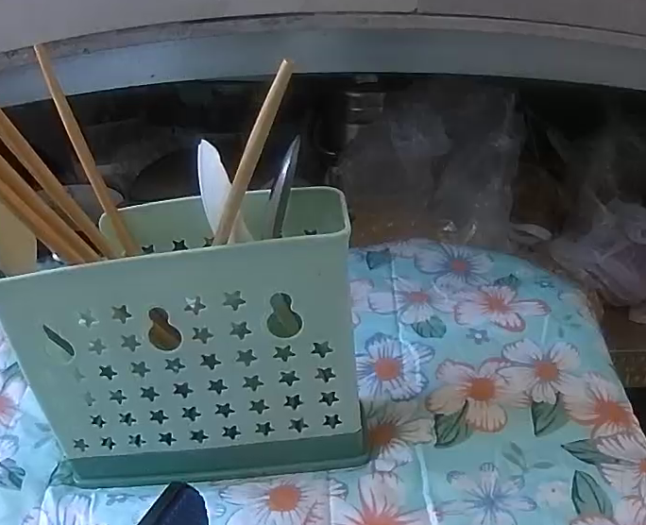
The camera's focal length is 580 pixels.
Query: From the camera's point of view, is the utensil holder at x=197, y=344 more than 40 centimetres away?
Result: no
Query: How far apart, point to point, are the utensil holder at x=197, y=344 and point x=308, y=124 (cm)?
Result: 67.0 centimetres
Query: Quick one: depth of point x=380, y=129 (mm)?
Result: 625 millimetres
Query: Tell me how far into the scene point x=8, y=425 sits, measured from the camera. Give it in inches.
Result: 13.7 inches
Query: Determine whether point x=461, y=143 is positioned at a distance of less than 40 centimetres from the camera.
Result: no
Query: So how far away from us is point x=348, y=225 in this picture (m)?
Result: 0.252 metres
